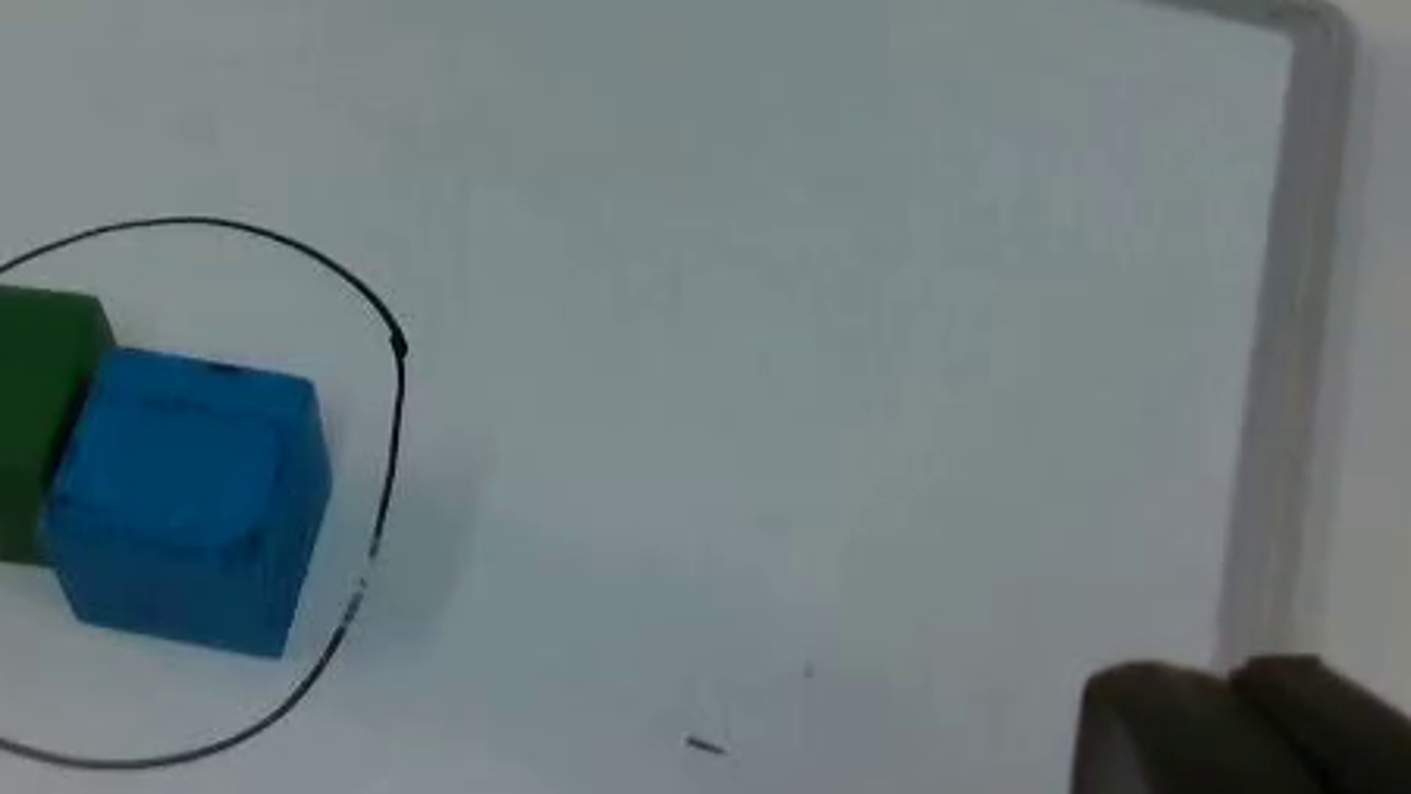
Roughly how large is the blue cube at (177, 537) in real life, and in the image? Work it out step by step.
True size ~ 6.5 cm
Edges: (158, 636), (211, 365)
Apparent size = sqrt((211 - 158)**2 + (636 - 365)**2) = 276 px
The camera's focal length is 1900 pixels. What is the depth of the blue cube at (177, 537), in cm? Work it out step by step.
Distance = focal length * true size / apparent size = 1900 * 6.5 / 276 = 44.7 cm
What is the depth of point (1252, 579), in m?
0.453
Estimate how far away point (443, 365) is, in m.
0.494
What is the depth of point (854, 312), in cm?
50.1
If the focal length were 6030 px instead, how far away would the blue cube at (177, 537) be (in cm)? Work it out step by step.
Distance = focal length * true size / apparent size = 6030 * 6.5 / 276 = 142.0 cm
